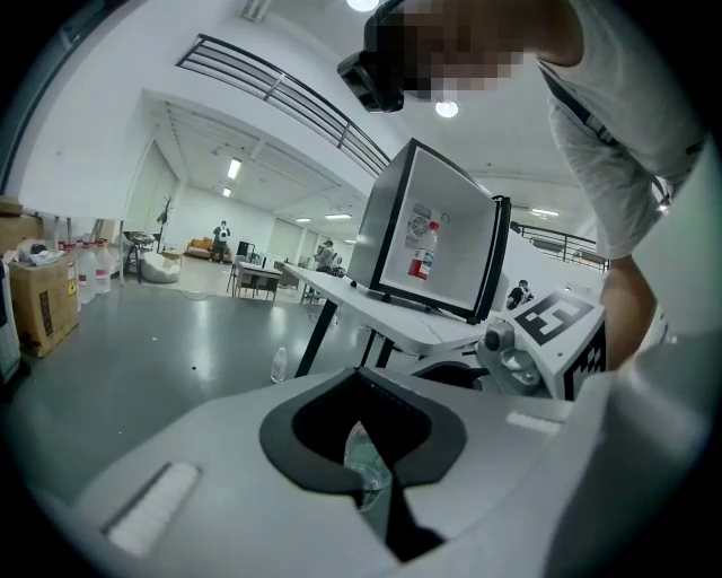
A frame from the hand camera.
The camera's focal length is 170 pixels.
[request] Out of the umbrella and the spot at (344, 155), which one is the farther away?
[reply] No umbrella in view, so I can't say.
[request] Do you see a boxy black fridge anywhere? Write 1 for yes and 0 for no.
[reply] 1
